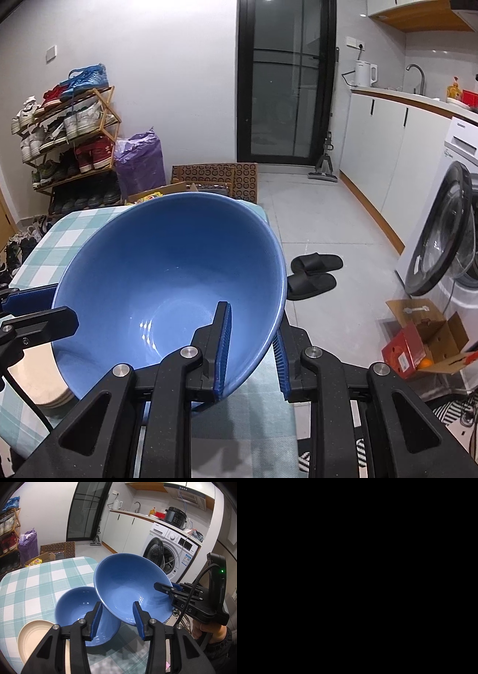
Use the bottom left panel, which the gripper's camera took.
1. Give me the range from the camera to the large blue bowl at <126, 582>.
Somewhere near 23.7 cm.
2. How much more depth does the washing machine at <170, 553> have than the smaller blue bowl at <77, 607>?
Something like 62.1 cm.
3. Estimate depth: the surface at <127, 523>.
131.9 cm or so.
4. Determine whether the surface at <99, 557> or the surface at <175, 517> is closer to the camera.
That's the surface at <175, 517>.
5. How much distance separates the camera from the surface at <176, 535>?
73.5 cm from the camera.
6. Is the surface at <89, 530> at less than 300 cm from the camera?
yes
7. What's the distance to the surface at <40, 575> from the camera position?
Looks like 33.4 cm.
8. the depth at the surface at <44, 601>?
Maybe 25.7 cm.
